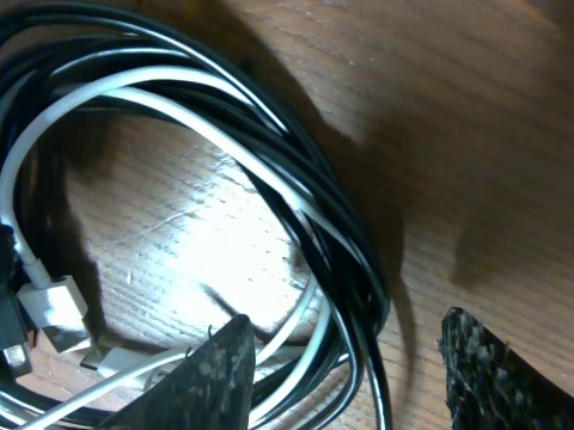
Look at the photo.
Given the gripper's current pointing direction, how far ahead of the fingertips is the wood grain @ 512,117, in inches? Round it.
About 1 in.
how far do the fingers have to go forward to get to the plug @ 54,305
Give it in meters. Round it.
About 0.02 m.
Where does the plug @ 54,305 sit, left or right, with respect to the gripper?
Left.
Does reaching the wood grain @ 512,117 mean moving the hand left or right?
Right.
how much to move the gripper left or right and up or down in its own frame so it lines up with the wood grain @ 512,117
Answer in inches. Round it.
Right: 2 in; up: 2 in.
